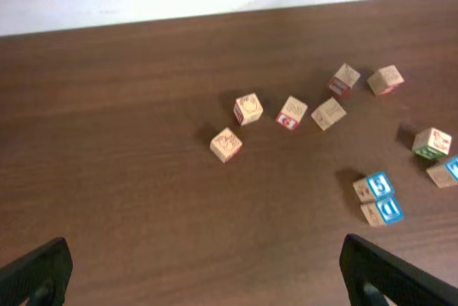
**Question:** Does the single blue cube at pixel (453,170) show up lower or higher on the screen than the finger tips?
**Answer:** higher

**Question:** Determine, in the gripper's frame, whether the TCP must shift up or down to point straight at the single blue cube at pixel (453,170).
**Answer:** down

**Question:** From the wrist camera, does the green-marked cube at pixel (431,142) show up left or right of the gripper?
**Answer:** right

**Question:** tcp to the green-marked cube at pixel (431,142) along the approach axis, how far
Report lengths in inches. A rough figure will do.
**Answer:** 11 inches

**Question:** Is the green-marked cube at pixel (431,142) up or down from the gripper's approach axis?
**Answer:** down

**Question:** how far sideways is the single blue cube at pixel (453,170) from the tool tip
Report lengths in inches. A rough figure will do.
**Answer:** 13 inches right

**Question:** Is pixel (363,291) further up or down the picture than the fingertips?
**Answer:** down

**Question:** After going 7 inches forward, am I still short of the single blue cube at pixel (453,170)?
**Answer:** yes

